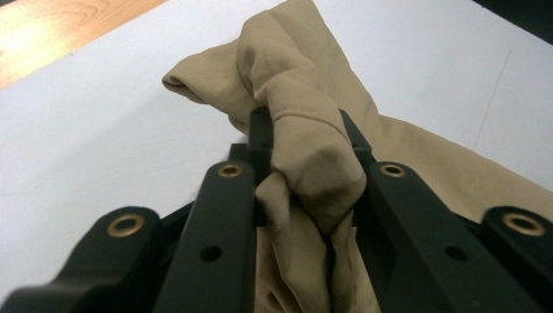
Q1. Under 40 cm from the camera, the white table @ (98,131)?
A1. Yep.

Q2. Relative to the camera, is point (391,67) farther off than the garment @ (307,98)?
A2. Yep.

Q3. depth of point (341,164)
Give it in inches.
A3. 3.0

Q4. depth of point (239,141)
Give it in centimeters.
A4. 20.7

